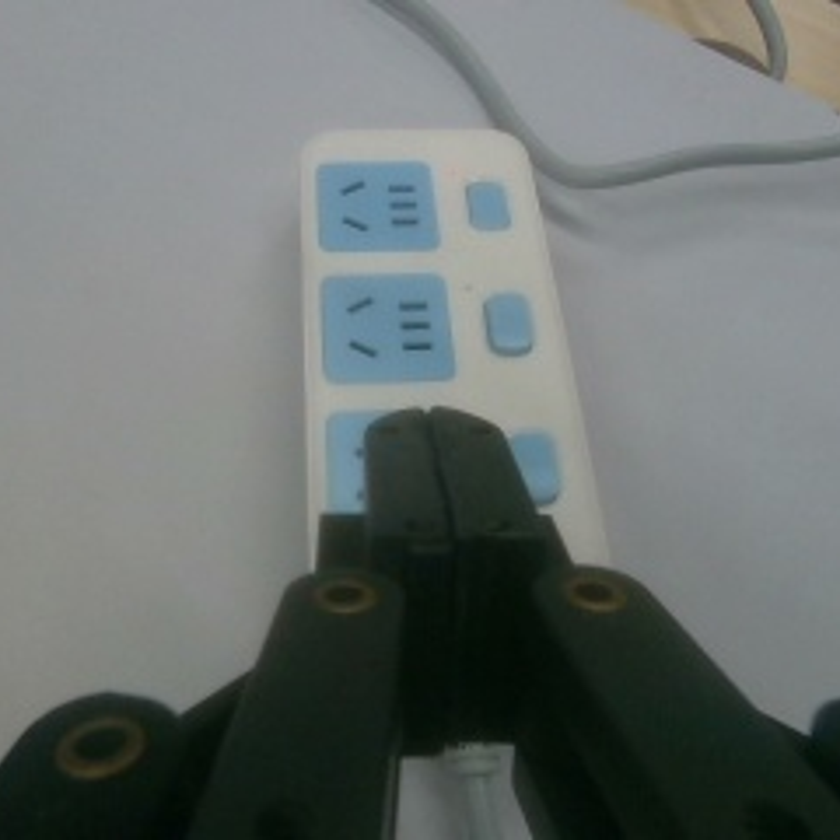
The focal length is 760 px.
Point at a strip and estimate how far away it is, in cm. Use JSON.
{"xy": [414, 264], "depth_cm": 21.4}
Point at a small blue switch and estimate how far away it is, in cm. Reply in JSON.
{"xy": [512, 323], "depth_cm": 20.4}
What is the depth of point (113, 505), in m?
0.209
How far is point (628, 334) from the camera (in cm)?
24.4
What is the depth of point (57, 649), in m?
0.192
